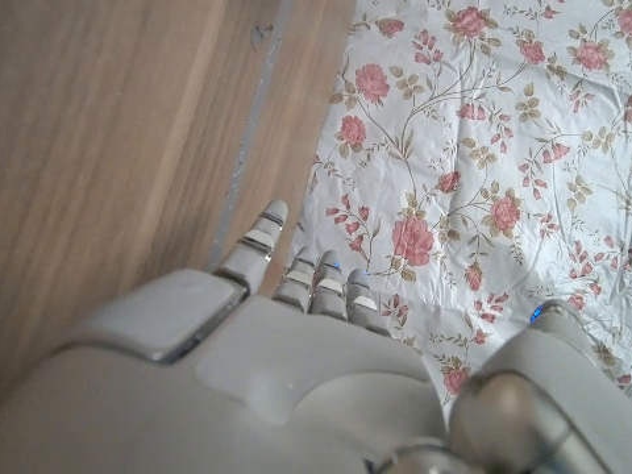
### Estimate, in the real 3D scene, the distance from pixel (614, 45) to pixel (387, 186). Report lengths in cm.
It's about 50.6 cm.

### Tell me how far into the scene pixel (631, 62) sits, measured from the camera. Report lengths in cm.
Estimated at 48.3 cm.

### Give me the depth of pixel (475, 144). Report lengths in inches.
That's 20.0 in.

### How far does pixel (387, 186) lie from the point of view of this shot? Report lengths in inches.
It's roughly 20.4 in from the lens.

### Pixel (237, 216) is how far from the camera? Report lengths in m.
0.270 m or so.

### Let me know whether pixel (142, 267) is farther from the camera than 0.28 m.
No

